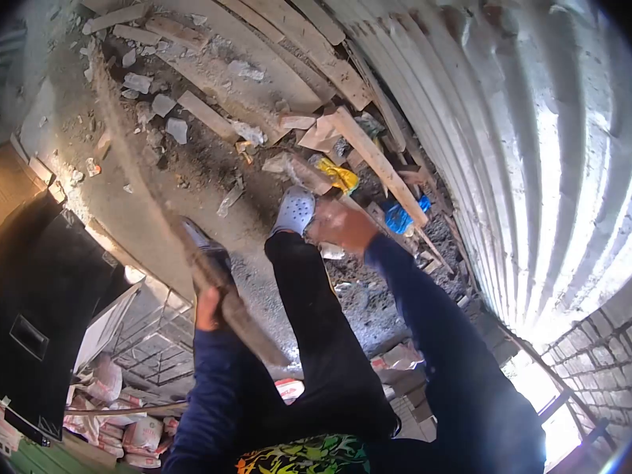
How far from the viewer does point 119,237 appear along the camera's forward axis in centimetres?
75.6

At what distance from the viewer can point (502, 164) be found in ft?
1.025

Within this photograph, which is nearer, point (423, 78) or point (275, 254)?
point (423, 78)

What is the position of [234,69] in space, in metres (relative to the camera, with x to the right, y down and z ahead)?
(-0.227, -0.479, 0.545)

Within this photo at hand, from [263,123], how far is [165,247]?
625 millimetres

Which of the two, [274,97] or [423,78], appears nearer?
[423,78]

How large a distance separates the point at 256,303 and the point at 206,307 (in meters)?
0.785

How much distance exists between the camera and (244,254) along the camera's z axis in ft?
3.130

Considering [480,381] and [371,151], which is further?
[371,151]

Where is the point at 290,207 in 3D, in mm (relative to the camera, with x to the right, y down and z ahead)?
(-86, -100, 823)

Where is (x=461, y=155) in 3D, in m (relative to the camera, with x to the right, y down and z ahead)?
(0.362, -0.203, 0.499)

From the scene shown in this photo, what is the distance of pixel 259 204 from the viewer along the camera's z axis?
865 millimetres

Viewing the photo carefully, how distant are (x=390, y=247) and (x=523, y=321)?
1.269 metres

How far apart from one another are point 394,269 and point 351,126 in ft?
1.516

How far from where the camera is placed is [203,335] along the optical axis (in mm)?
372

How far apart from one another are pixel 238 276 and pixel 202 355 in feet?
2.159

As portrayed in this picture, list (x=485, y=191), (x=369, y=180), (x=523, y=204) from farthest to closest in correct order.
(x=369, y=180), (x=485, y=191), (x=523, y=204)

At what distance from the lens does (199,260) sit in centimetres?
37.6

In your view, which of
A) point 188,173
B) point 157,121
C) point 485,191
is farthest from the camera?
point 188,173

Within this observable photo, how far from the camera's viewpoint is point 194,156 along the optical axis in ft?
2.302

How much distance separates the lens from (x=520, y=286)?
0.632 metres

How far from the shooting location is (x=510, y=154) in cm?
26.7

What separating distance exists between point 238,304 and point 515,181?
0.518m
